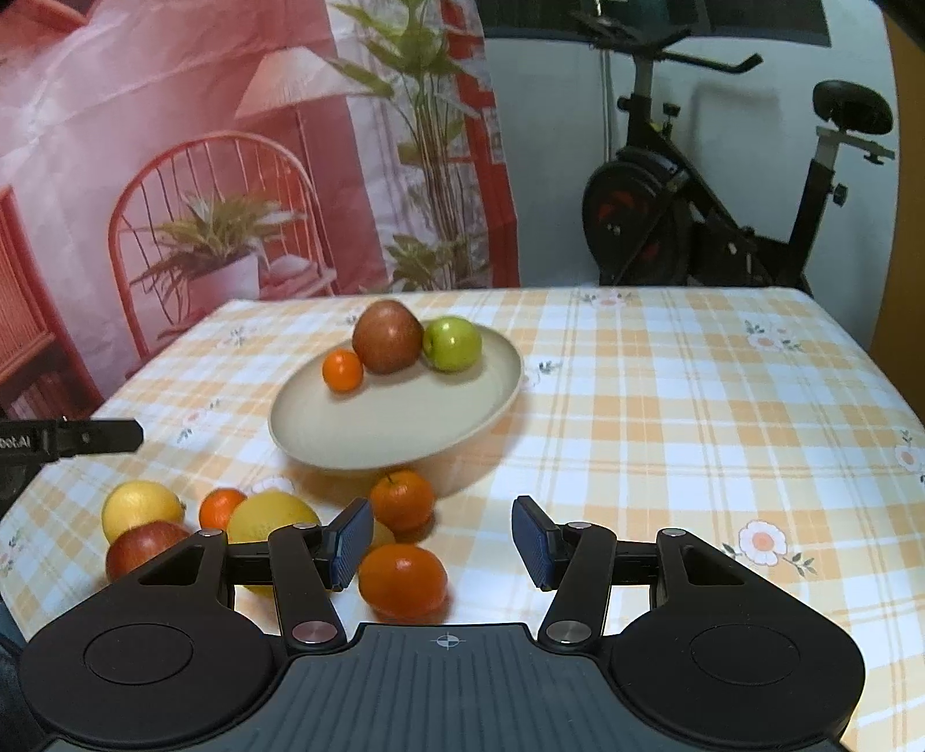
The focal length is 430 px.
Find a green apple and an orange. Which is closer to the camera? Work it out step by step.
Green apple: at (451, 338), depth ≈ 33.3 cm
Orange: at (403, 500), depth ≈ 22.8 cm
Depths: 22.8 < 33.3
Answer: orange
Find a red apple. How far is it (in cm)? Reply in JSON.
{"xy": [139, 544], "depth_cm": 18.3}
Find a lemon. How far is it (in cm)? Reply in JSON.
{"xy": [136, 502], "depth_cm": 22.8}
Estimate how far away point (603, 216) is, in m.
1.276
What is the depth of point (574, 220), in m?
1.457
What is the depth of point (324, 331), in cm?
49.4
